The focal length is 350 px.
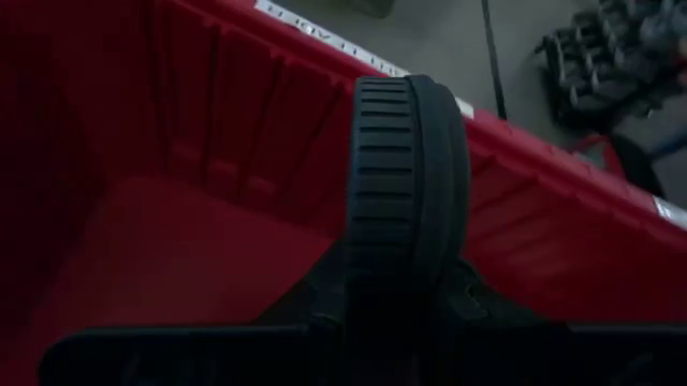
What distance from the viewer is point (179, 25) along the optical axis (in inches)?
6.57

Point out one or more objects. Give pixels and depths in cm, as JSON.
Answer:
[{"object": "ribbed sole", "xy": [392, 161], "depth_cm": 7.9}]

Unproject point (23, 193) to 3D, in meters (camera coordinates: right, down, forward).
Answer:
(-0.179, -0.002, 0.191)

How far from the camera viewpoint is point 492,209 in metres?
0.243

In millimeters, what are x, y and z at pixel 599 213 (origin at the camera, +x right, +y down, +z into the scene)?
(163, 11, 221)

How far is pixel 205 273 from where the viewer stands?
29.7 cm

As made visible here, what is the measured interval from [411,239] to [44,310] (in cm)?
28.8

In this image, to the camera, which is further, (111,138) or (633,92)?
(633,92)

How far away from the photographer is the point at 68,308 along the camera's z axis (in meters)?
0.250

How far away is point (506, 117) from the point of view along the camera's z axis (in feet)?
7.352

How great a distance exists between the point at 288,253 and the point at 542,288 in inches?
10.08

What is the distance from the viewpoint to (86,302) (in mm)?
256

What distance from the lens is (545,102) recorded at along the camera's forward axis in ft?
8.286

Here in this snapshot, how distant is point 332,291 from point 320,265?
14mm

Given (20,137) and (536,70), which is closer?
(20,137)

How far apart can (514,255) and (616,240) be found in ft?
0.242

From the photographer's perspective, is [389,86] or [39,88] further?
[39,88]

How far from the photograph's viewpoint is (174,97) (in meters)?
0.213
